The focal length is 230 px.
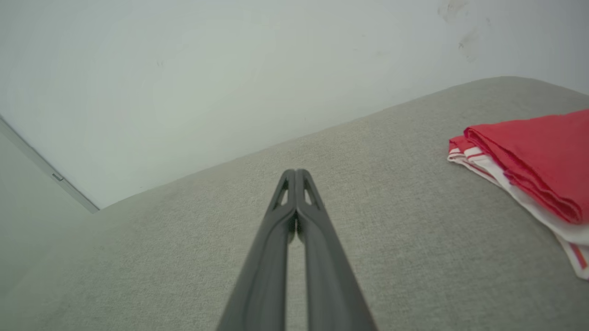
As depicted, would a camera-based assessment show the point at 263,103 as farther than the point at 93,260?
Yes

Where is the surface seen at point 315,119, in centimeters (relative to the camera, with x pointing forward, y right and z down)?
(65.8, 6.5, -12.6)

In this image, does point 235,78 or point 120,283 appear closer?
point 120,283

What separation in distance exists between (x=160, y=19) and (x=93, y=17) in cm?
18.9

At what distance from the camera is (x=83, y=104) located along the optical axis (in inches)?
27.20

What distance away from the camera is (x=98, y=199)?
933 mm

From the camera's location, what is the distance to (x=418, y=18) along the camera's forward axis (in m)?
0.510

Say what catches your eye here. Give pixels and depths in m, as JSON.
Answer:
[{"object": "garment", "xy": [529, 161], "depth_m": 0.176}]

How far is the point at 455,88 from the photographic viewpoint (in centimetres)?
40.7

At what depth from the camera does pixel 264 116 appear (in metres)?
0.665

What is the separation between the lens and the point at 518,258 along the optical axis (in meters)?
0.155

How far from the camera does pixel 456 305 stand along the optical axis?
14.9cm

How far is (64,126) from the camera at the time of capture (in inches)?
29.20

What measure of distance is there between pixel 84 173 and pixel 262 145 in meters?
0.740

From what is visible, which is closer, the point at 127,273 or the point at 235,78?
the point at 127,273

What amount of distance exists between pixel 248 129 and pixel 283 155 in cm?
30.4

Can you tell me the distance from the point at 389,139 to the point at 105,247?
0.525m

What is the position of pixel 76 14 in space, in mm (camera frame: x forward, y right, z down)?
(553, -568, -387)
